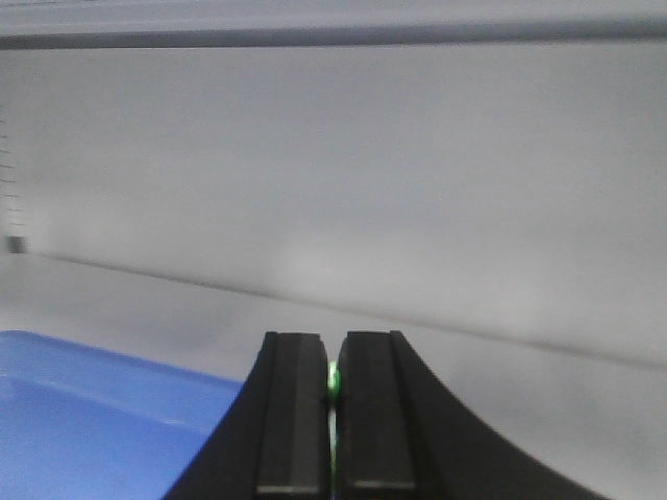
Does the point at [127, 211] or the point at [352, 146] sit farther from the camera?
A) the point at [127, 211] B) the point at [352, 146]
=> A
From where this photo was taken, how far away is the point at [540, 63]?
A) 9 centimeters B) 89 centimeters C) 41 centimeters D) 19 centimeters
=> C
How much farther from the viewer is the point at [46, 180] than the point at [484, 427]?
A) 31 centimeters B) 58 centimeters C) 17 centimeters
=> B
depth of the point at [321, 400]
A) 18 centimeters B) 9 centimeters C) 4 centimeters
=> B
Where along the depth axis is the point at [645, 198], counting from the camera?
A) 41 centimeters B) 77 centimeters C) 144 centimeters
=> A
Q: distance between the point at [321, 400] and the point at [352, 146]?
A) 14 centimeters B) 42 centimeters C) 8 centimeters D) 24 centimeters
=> B
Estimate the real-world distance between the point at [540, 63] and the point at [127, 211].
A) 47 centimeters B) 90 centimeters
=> A
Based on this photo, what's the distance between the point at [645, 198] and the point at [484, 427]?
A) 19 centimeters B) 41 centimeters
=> B
